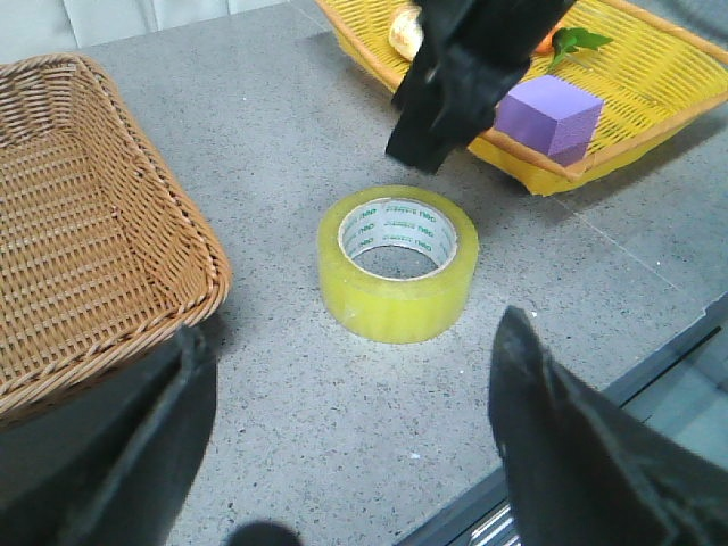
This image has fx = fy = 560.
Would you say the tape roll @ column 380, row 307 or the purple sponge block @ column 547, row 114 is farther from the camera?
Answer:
the purple sponge block
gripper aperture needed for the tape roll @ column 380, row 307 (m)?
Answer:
0.102 metres
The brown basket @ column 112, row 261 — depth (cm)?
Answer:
40.1 centimetres
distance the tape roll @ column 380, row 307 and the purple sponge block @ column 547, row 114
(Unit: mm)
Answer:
213 millimetres
